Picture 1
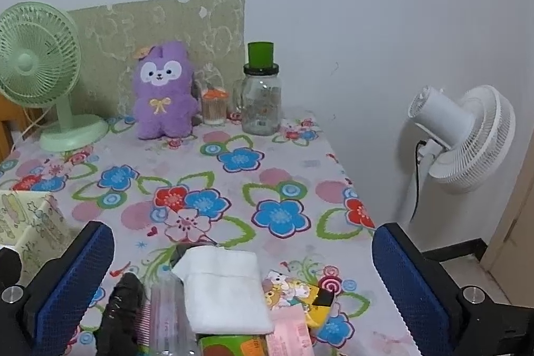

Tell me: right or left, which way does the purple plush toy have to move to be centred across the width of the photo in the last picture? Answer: right
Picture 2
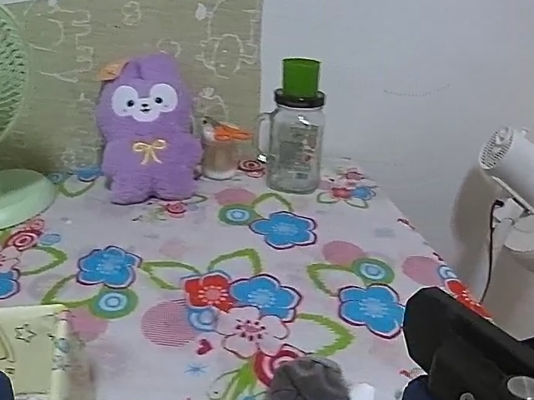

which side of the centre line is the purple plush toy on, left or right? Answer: left
